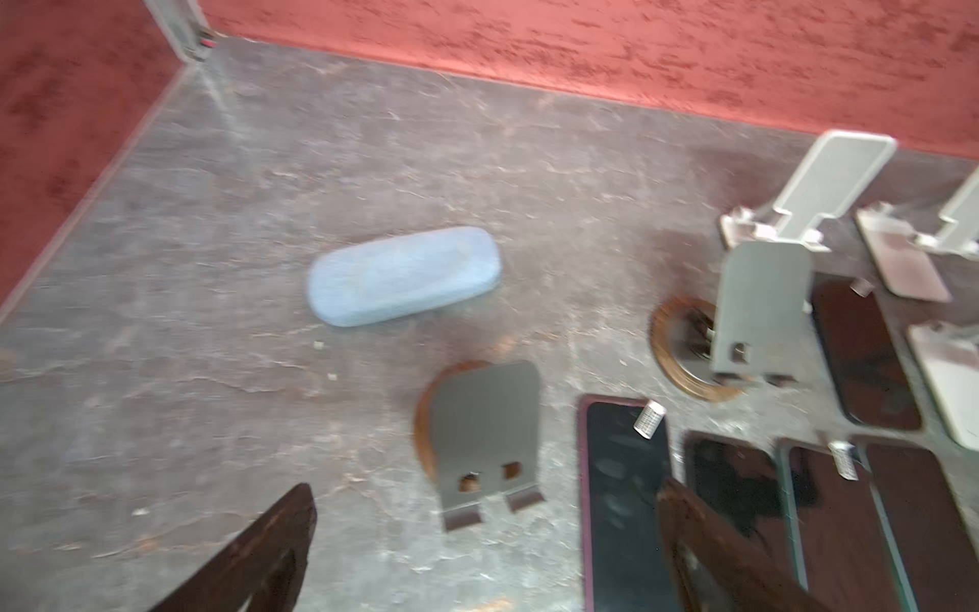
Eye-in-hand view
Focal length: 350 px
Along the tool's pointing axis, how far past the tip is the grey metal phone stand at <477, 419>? About 3 inches along the axis.
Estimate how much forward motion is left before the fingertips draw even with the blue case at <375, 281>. The blue case at <375, 281>: 8 inches.
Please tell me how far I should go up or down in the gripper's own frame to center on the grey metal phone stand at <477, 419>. Move the gripper 2 inches down.
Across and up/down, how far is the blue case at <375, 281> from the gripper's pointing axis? The gripper should go 3 inches to the left and 1 inch down.
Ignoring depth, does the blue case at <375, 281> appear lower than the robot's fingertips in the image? No.
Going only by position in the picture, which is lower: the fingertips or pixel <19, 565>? Pixel <19, 565> is lower in the picture.
